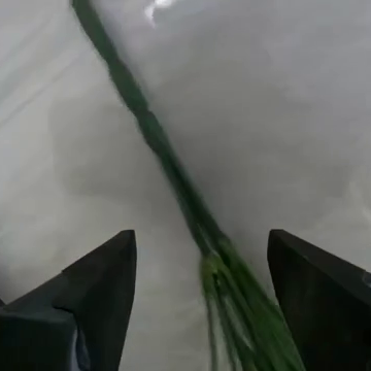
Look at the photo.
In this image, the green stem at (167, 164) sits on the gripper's left.
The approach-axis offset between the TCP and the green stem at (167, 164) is 2.0 cm.
